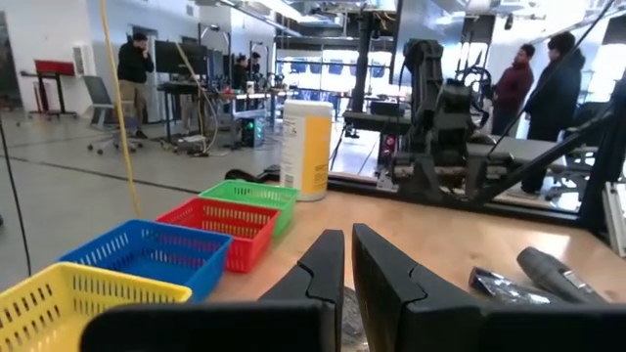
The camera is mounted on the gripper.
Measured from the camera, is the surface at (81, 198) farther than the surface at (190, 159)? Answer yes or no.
no
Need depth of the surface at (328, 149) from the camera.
approx. 0.71 m
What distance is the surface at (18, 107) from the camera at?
approx. 5.01 m
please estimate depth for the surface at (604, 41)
approx. 3.36 m
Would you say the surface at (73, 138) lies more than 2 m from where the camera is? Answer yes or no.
yes
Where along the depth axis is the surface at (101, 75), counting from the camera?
approx. 4.97 m
